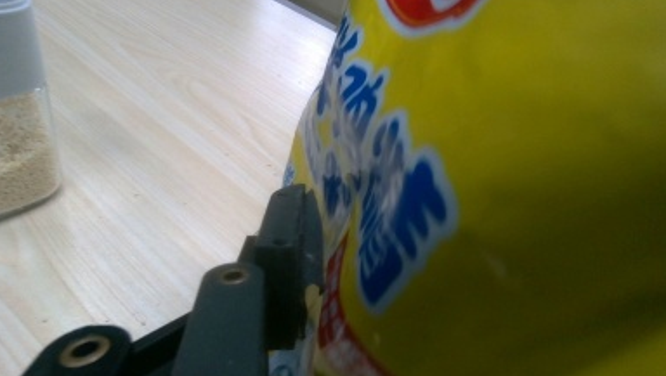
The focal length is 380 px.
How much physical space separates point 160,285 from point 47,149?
0.09 metres

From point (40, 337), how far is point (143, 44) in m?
0.32

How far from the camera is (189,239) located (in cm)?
21.2

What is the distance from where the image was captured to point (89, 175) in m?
0.23

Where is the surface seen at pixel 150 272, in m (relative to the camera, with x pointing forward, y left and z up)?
(0.189, 0.094, -0.044)

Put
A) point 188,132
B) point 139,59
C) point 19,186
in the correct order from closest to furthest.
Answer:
point 19,186, point 188,132, point 139,59

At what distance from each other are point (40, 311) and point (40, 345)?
1.7 centimetres

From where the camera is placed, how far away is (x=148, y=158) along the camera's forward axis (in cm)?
25.4

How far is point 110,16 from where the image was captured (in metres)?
0.41

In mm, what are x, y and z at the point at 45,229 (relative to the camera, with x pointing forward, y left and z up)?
(189, 149, -22)

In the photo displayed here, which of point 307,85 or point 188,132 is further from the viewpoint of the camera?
point 307,85

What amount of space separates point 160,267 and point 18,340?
6.3cm

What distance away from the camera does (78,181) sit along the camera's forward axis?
0.22 m

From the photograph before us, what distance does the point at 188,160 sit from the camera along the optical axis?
0.27m

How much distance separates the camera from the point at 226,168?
270mm

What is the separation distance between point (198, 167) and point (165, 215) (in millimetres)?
53

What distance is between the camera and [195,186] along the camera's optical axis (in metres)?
0.25

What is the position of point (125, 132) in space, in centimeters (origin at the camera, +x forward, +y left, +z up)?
(26.7, 15.1, 4.0)

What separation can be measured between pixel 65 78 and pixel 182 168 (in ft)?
0.46

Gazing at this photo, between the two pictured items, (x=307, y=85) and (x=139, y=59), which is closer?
(x=139, y=59)

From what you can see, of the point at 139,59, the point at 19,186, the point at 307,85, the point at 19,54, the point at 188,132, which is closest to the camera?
the point at 19,54

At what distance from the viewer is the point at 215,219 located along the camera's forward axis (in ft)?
0.76

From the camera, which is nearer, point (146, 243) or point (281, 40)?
point (146, 243)
